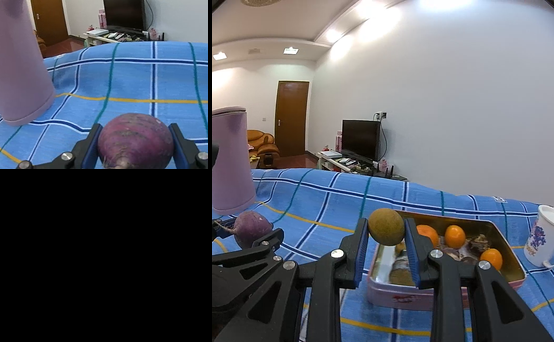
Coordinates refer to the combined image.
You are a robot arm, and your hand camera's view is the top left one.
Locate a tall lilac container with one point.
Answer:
(8, 65)

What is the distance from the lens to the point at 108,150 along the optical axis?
0.077 meters

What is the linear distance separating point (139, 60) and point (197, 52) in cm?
11.5

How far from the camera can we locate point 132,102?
242 millimetres

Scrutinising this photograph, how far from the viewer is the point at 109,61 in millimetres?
293

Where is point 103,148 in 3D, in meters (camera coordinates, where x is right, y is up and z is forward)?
(-0.001, -0.037, 0.082)

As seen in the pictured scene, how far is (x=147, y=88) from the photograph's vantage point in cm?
25.2

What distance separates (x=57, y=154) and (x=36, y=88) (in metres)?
0.128

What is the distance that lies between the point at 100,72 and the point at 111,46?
6.6 cm

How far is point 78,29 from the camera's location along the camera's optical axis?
11.507ft

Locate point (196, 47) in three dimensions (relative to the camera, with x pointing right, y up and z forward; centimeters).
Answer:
(17.8, 7.6, 24.9)

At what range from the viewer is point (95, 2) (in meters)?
2.422

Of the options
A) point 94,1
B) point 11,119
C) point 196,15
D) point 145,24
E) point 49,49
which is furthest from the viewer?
point 49,49

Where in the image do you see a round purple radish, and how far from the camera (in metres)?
[135,145], 0.071 metres

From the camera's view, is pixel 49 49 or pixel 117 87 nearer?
pixel 117 87

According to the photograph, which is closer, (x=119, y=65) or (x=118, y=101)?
(x=118, y=101)

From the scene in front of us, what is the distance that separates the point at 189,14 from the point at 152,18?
18.69 inches

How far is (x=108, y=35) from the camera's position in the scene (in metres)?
1.968

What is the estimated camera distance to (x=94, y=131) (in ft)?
0.328
